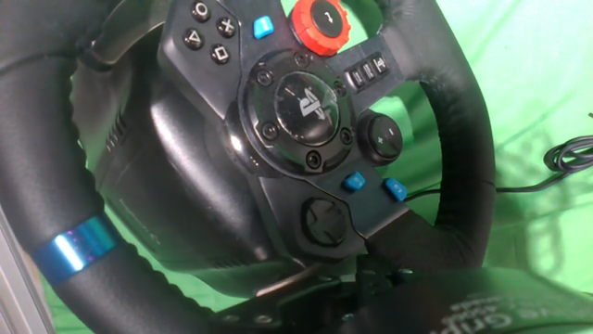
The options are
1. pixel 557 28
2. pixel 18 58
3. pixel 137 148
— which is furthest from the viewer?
pixel 557 28

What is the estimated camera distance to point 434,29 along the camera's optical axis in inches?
10.65

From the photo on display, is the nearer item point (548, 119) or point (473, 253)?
point (473, 253)

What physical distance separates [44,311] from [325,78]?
1.440 ft

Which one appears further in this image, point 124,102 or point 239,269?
point 239,269

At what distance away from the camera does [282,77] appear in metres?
0.22

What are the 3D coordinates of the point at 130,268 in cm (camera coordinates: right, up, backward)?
(-5.8, -3.4, -14.2)

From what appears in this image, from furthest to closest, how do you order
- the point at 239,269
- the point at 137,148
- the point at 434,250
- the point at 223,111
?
the point at 239,269
the point at 137,148
the point at 434,250
the point at 223,111

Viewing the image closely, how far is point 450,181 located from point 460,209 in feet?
0.07

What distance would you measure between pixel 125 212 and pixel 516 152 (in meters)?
0.34

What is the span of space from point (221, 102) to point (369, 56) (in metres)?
0.10

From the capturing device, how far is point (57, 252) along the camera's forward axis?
133 mm

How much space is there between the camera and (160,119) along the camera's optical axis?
0.24 meters

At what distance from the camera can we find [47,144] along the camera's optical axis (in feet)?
0.45

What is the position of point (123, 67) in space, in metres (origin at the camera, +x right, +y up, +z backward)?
(-0.101, 0.057, -0.237)

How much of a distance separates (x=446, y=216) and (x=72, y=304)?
208 mm

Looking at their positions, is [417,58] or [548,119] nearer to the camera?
[417,58]

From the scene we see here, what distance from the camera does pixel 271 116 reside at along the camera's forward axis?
0.21 meters

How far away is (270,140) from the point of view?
206mm

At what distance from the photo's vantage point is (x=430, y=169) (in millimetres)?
389

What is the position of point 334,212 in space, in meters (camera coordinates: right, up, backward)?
(0.016, -0.023, -0.216)

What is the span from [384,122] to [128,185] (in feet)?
0.58

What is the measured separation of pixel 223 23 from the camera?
20.3 cm
